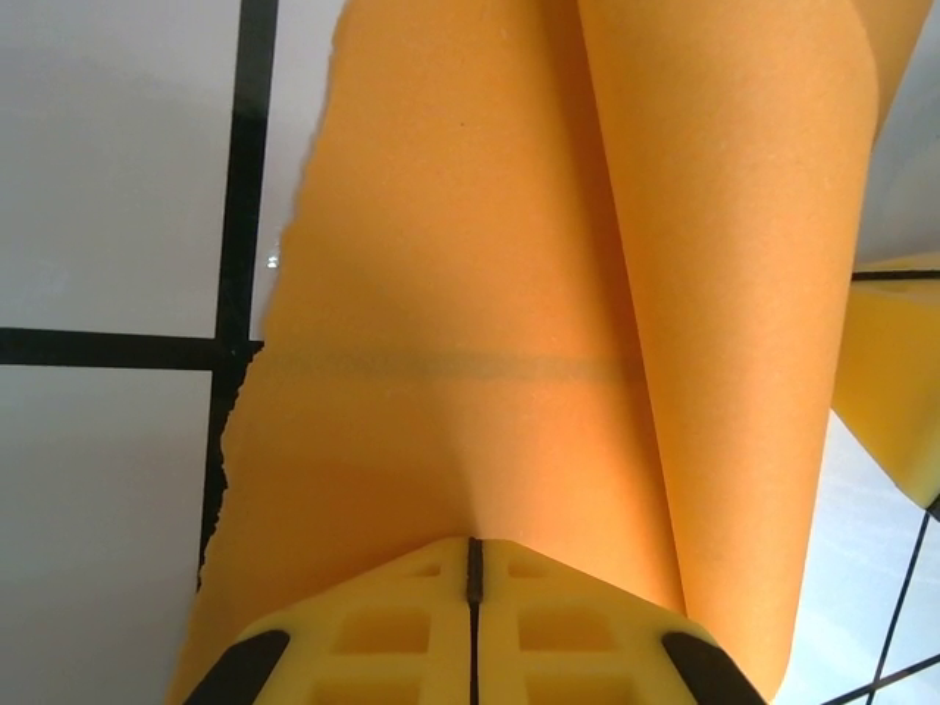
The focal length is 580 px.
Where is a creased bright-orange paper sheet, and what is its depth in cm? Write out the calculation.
Position in the image: (464, 373)
Opposite edges: (276, 293), (826, 411)
Apparent span = √((826 - 276)² + (411 - 293)²) = 563 px
True span ≈ 8.2 cm
Distance from the camera = focal length × true span / apparent span = 580 × 8.2 / 563 = 8.4 cm
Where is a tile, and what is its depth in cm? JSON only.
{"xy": [103, 447], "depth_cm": 6.8}
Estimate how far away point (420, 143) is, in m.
0.08
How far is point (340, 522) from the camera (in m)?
0.08
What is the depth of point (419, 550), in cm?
8.5
